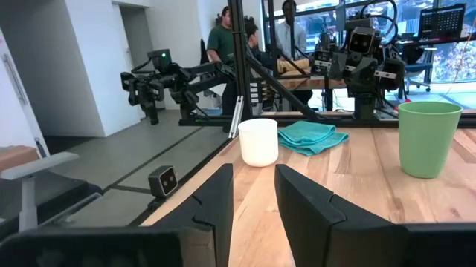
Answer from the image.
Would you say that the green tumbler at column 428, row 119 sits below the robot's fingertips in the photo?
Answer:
No.
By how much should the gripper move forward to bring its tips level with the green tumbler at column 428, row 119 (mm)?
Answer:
About 274 millimeters along the axis.
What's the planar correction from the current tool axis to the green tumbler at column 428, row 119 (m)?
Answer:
It's 0.30 meters to the right and 0.06 meters down.
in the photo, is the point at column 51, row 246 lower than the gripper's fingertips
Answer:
Yes.
